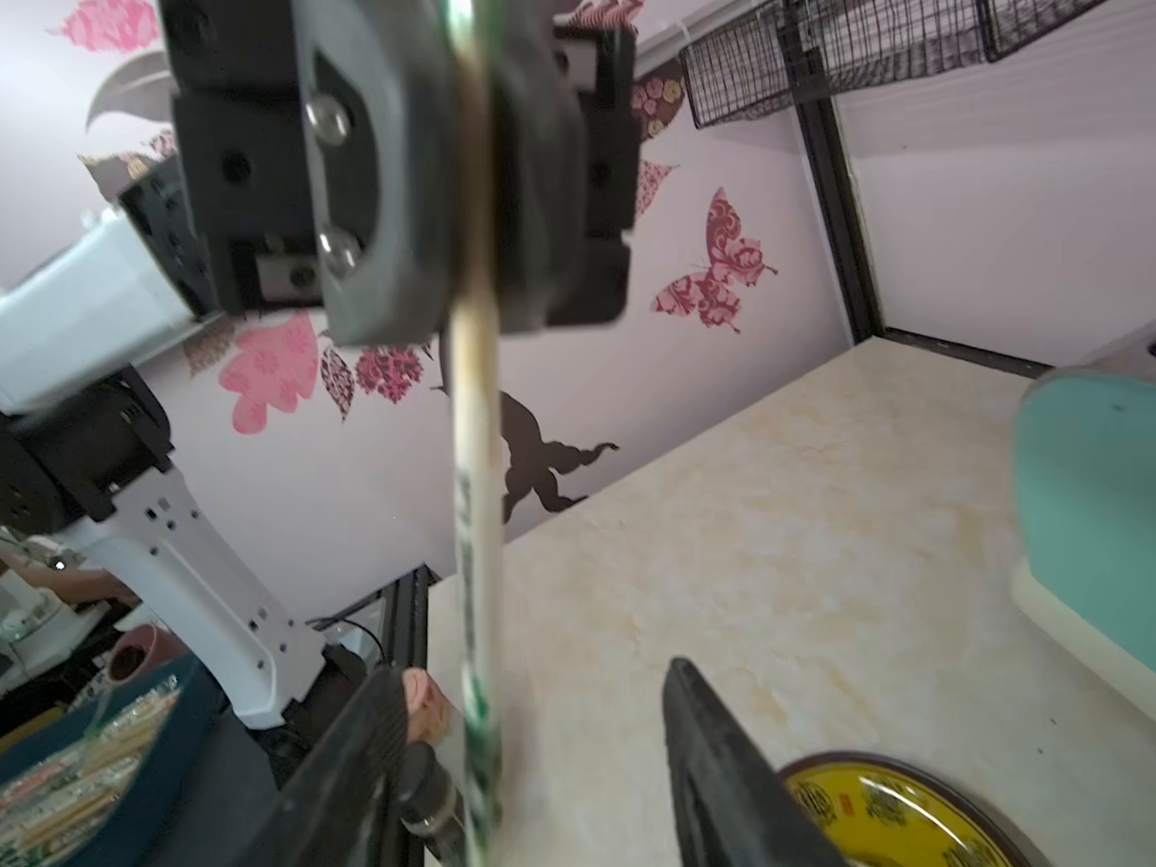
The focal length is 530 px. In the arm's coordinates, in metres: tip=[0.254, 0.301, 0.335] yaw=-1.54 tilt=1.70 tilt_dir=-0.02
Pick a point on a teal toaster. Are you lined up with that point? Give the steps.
Teal toaster: pixel (1148, 509)
Going straight down, the gripper lands: below the picture
Offset right in the picture ≈ 0.248 m
Offset up in the picture ≈ 0.149 m
Picture right, in the arm's axes = (cos(yaw), sin(yaw)) = (cos(-1.54), sin(-1.54)) = (0.031, -1.000)
Picture up, in the arm's axes = (-sin(yaw), cos(yaw)) = (1.000, 0.031)
Move = offset right × picture right + offset up × picture up = 0.248 × (0.031, -1.000) + 0.149 × (1.000, 0.031) = (0.157, -0.243) m
Goal = tip + move = (0.254, 0.301) + (0.157, -0.243) = (0.411, 0.058) m
Length of the move = √(0.157² + (-0.243)²) = 0.289 m
Lined up (within 0.02 m)? 0.289 ≥ 0.02, so no
